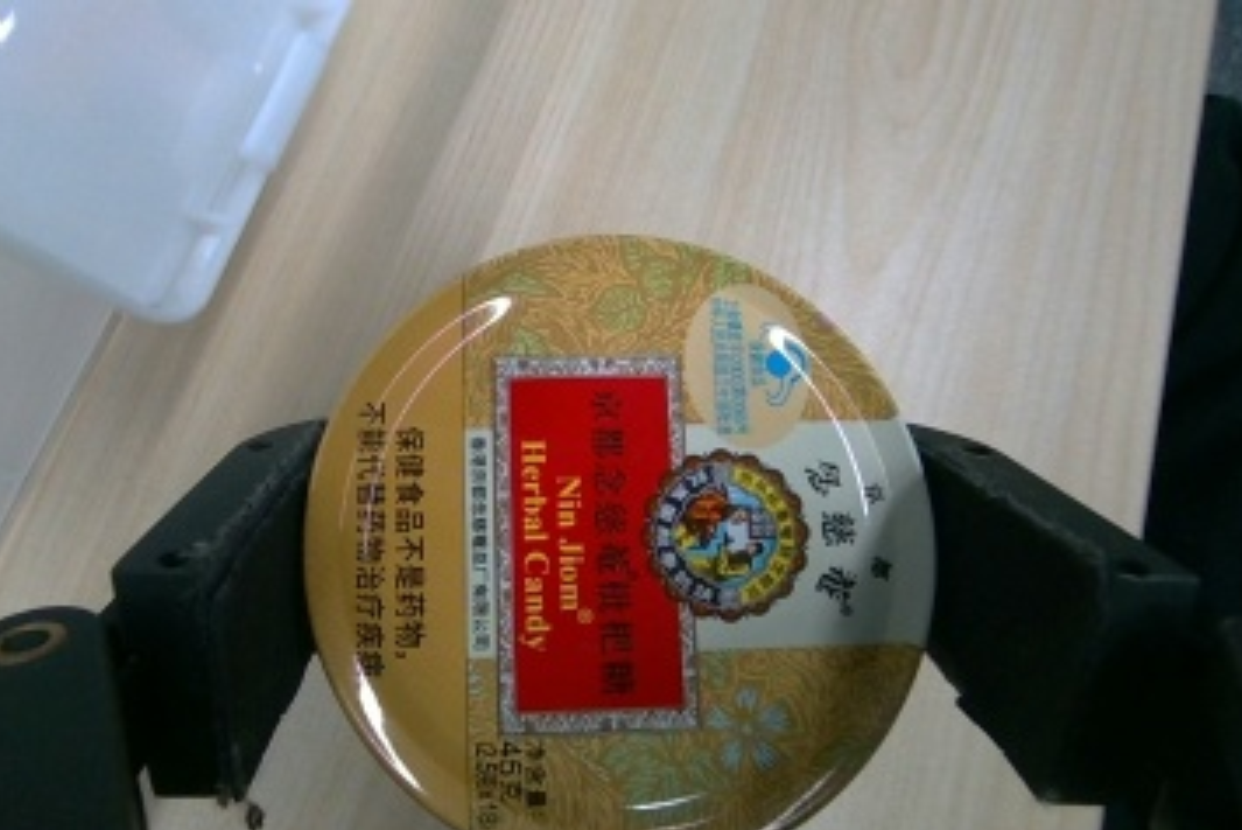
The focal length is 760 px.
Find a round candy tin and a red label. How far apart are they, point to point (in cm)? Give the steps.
Round candy tin: at (624, 551), depth ≈ 7.9 cm
Red label: at (593, 614), depth ≈ 7.8 cm
Offset across the image ≈ 0.7 cm
Depth offset = 7.9 - 7.8 = 0.1 cm
Straight-line distance = sqrt(offset across the image^2 + depth offset^2) = sqrt(0.7^2 + 0.1^2) = 0.7 cm
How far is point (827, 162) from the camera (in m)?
0.17
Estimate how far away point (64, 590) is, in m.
0.14
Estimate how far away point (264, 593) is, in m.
0.07
